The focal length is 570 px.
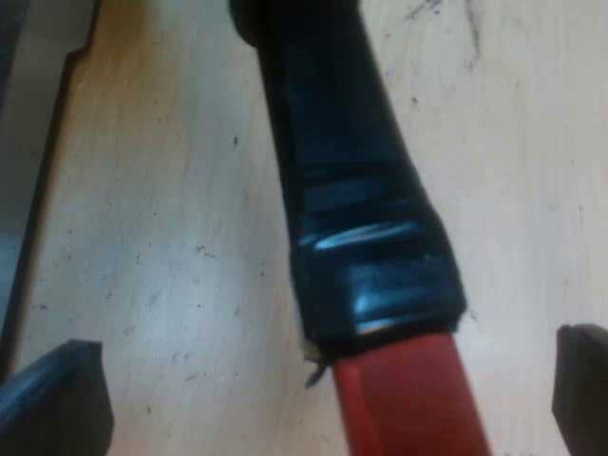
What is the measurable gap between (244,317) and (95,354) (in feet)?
0.433

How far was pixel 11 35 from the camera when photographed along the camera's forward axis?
0.216m

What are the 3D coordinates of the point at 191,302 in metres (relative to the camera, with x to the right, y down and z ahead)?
(-0.052, 0.026, 0.248)

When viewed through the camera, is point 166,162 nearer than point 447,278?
No

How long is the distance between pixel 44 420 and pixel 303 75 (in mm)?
71

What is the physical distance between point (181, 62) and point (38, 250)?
108 millimetres

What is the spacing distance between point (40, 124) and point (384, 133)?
0.630 feet

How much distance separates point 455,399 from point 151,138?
0.219 meters

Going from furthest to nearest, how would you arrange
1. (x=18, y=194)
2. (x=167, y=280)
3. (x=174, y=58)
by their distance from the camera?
(x=174, y=58), (x=167, y=280), (x=18, y=194)

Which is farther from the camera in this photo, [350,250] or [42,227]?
[42,227]

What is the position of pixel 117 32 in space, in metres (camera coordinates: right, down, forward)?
(-0.093, -0.100, 0.277)

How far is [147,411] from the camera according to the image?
0.237 metres

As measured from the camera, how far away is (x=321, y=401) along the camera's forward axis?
0.782 feet

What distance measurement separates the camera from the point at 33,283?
24.9cm

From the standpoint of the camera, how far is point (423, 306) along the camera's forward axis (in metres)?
0.080

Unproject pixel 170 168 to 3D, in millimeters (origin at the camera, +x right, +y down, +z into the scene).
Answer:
(-64, -34, 262)

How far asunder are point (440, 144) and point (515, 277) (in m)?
0.068

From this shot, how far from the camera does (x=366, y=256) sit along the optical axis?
0.082 metres

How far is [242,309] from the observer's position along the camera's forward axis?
247mm

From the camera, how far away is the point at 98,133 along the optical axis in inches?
10.44

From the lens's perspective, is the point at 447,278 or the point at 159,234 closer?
the point at 447,278

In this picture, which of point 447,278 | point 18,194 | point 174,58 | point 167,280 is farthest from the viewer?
point 174,58

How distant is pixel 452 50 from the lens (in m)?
0.276
